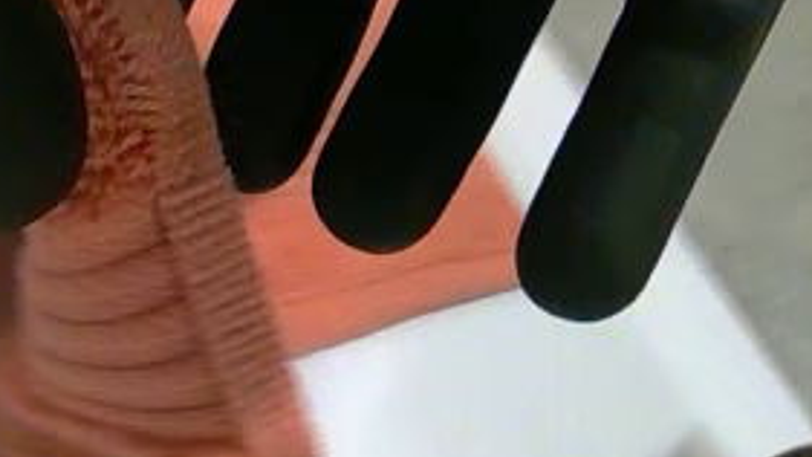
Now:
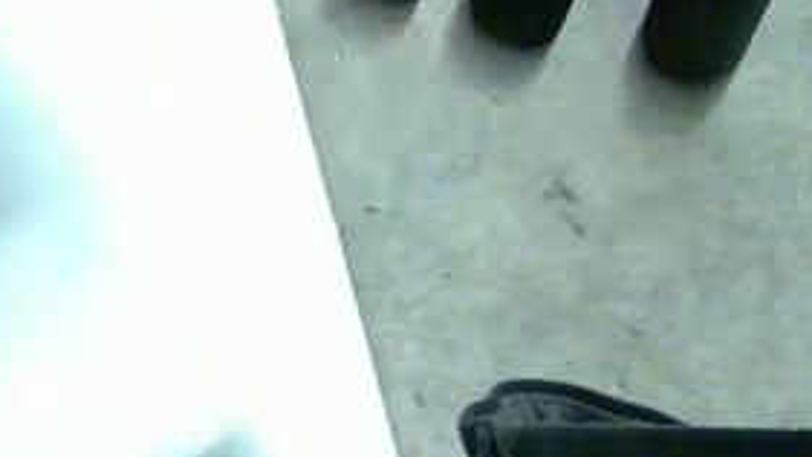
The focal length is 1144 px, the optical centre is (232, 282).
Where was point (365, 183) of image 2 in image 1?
[719, 224]
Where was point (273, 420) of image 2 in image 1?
[713, 425]
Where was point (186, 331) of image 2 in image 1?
[628, 371]
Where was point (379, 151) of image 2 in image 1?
[723, 194]
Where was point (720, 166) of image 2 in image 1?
out of view
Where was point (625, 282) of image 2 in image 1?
out of view
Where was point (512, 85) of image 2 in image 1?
out of view
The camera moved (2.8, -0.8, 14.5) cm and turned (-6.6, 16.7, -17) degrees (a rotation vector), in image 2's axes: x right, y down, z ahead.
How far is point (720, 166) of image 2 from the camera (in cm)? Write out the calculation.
Match in image 1: out of view, so can't triangulate
Depth ≈ 49.6 cm
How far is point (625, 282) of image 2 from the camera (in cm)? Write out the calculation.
Match in image 1: out of view, so can't triangulate
Depth ≈ 51.9 cm
